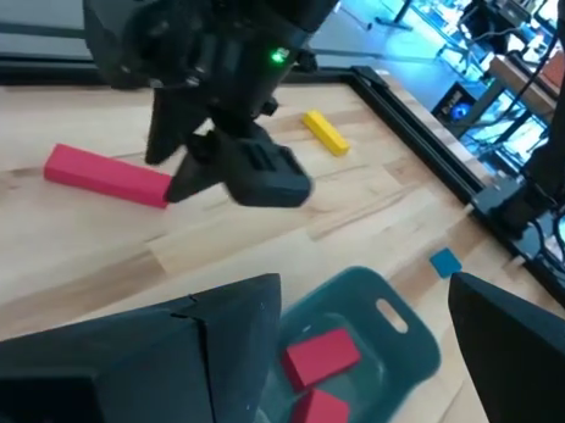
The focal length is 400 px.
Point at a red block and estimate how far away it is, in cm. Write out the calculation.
Pixel: (77, 168)
Endpoints: (103, 193), (112, 158)
Size in the image = sqrt((112 - 103)**2 + (193 - 158)**2) = 36 px
Physical size ~ 3.0 cm
Distance = focal length * physical size / size in the image = 400 * 3.0 / 36 = 33.3 cm
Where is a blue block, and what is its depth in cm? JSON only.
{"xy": [446, 263], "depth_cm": 48.7}
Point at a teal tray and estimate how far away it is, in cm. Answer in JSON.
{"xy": [400, 355], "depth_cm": 33.0}
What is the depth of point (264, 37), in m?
0.221
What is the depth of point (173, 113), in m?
0.273
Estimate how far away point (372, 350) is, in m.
0.345
